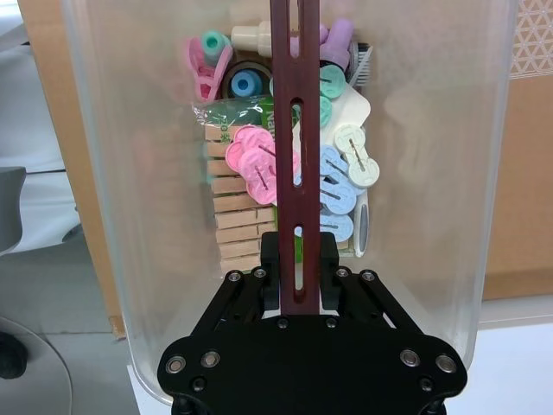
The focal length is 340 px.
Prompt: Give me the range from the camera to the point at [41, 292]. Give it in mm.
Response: 935 millimeters

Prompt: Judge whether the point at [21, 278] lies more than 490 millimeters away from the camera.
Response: yes

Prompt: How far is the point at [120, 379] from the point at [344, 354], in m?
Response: 1.123 meters

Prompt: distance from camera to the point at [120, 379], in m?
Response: 1.010 meters

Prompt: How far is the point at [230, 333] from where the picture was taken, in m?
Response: 0.120 meters

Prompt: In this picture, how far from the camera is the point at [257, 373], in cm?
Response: 10.5 centimeters

